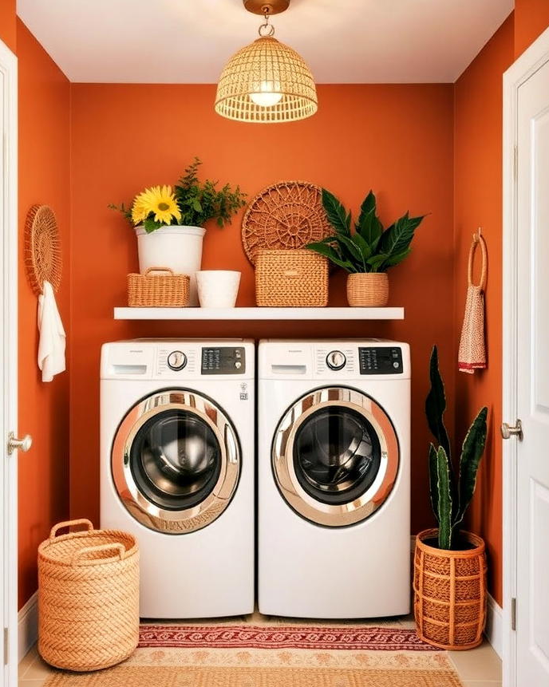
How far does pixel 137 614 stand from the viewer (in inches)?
108

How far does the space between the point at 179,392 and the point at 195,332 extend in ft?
2.19

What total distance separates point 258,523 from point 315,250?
1.24 m

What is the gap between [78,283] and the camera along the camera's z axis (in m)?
3.55

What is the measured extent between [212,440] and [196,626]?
0.79 m

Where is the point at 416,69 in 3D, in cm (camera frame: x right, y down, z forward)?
(67, -129, 336)

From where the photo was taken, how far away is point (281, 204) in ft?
11.6

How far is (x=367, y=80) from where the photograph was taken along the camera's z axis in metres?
3.50

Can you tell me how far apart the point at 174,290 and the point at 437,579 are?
5.41ft

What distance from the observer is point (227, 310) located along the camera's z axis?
318cm

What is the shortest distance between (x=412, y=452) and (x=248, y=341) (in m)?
1.06

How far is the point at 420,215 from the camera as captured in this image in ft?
11.8

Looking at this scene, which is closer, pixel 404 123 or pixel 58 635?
pixel 58 635

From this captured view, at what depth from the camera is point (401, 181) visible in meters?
3.58

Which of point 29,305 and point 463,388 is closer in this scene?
point 29,305

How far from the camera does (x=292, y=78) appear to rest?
237cm

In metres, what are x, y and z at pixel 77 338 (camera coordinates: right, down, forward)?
(-0.99, -0.02, 3.54)

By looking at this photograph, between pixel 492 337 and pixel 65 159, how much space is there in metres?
2.17

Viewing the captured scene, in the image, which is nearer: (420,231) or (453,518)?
(453,518)

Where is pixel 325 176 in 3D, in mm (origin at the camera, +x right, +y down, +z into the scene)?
(254, -837, 3569)

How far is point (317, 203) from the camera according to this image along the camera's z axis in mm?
3532
